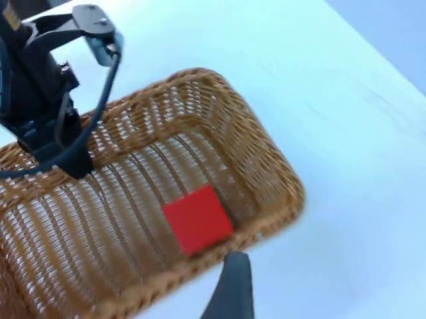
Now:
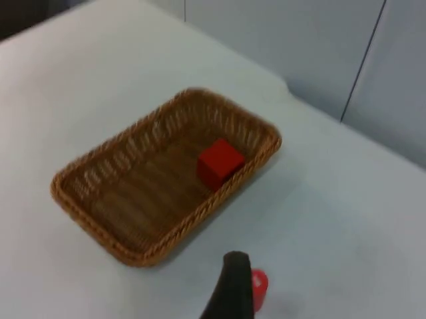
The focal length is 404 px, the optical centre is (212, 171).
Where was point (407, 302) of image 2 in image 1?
out of view
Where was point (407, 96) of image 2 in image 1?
out of view
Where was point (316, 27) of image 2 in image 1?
out of view
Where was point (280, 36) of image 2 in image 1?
out of view
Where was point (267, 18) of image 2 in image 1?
out of view
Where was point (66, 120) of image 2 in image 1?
hidden
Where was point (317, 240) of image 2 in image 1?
out of view
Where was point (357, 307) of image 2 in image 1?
out of view
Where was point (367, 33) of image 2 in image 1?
out of view
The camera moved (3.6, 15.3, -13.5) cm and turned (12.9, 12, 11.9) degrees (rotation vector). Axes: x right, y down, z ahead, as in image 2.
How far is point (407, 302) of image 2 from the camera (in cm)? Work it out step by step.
Same point in image 1: out of view, so can't triangulate
Depth ≈ 51.3 cm
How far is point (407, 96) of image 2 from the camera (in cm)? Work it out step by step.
Same point in image 1: out of view, so can't triangulate
Depth ≈ 65.1 cm
